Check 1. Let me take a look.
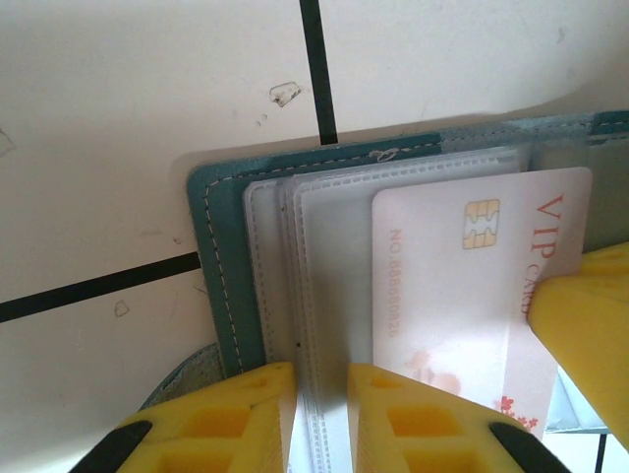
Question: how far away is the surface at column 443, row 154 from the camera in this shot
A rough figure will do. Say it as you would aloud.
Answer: Eighty-eight millimetres.

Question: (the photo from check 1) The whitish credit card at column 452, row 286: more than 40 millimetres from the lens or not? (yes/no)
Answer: Yes.

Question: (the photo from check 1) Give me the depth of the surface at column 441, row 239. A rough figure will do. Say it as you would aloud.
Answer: Eighty-eight millimetres.

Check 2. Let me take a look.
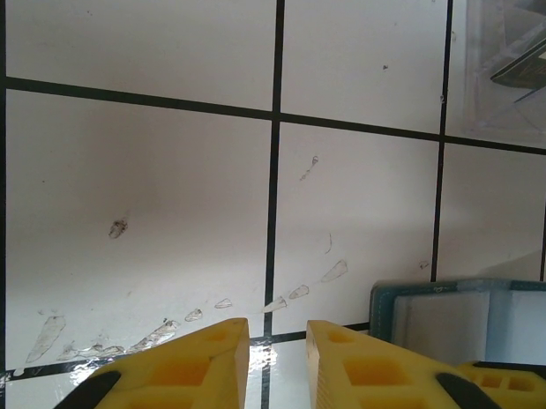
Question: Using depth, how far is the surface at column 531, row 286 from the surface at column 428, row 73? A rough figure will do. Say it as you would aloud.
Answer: One hundred forty-seven millimetres.

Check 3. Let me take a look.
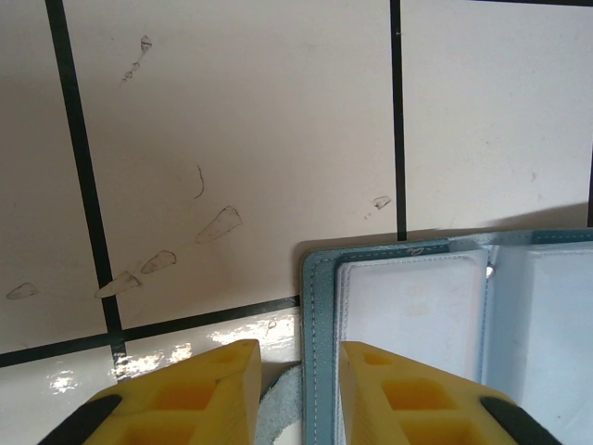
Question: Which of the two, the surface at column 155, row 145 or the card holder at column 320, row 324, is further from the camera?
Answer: The card holder at column 320, row 324.

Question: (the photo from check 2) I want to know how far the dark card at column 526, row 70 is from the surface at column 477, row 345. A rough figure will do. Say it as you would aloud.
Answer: One hundred fifty-seven millimetres.

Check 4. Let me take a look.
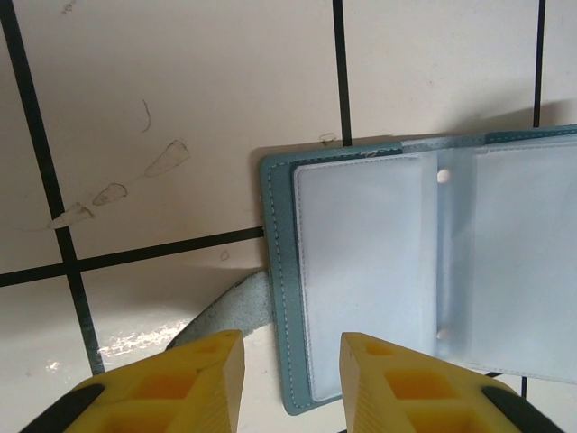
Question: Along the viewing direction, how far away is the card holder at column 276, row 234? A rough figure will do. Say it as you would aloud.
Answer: One hundred thirty millimetres.

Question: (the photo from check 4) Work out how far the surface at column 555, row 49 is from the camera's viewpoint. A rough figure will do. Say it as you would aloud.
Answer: One hundred sixty-one millimetres.

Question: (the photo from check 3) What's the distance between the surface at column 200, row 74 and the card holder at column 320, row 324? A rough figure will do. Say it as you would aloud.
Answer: Eighty-eight millimetres.

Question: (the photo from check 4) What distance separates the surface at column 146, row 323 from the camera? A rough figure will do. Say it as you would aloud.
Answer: One hundred twenty-two millimetres.

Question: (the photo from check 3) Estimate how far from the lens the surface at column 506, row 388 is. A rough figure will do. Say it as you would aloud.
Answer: One hundred forty-nine millimetres.

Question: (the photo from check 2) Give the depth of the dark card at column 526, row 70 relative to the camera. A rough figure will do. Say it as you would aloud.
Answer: One hundred ninety-one millimetres.

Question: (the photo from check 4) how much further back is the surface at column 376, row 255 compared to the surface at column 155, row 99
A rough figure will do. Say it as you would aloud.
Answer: Twenty-nine millimetres.

